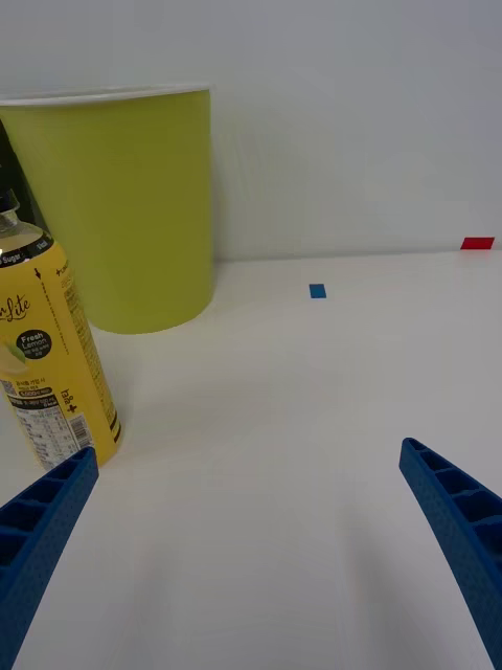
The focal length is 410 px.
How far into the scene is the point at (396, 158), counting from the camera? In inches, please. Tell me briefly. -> Seen from the camera, the point at (396, 158) lies at a depth of 20.5 inches.
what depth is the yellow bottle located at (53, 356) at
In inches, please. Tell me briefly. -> The yellow bottle located at (53, 356) appears at a camera distance of 9.5 inches.
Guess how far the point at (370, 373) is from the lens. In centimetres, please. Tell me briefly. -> From the lens, the point at (370, 373) is about 37.6 centimetres away.
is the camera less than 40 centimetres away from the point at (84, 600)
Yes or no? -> yes
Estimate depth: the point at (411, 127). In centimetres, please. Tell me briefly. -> Measured from the camera, the point at (411, 127) is 49.9 centimetres away.
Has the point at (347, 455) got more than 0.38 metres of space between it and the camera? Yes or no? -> no
